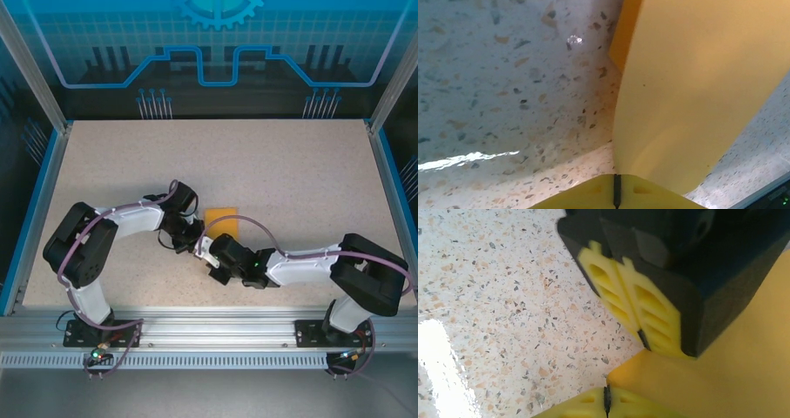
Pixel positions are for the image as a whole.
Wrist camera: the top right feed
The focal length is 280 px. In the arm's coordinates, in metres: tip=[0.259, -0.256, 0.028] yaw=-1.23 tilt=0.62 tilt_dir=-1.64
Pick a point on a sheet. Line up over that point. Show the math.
Sheet: at (722, 44)
Spot straight below the gripper: (592, 153)
Error right in the image ≈ 0.050 m
Error up in the image ≈ 0.034 m
Image right, in the arm's axes = (cos(yaw), sin(yaw)) = (cos(-1.23), sin(-1.23)) = (0.334, -0.942)
Image up, in the arm's axes = (-sin(yaw), cos(yaw)) = (0.942, 0.334)
Move = error right × image right + error up × image up = 0.050 × (0.334, -0.942) + 0.034 × (0.942, 0.334) = (0.049, -0.036) m
Target = tip + move = (0.259, -0.256) + (0.049, -0.036) = (0.308, -0.292) m
Distance to move = √(0.049² + (-0.036)²) = 0.061 m
Lined up before the move (within 0.02 m)? 0.061 ≥ 0.02, so no
